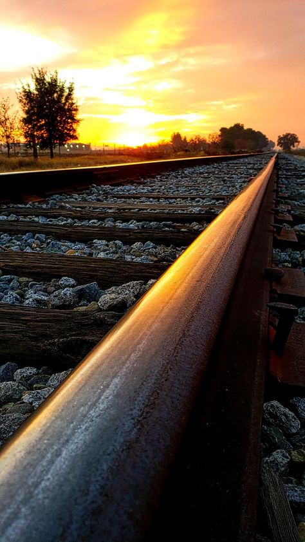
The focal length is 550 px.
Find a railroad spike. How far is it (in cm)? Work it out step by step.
Pixel: (282, 324)
Edge pixels: (278, 355), (285, 303)
Size in the image = sqrt((285 - 278)^2 + (355 - 303)^2) = 52 px
Actual size ≈ 7.8 cm
Distance = focal length * actual size / size in the image = 550 * 7.8 / 52 = 82.5 cm
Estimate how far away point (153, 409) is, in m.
0.80
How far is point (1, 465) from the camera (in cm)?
79.5
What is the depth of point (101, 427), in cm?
79.6
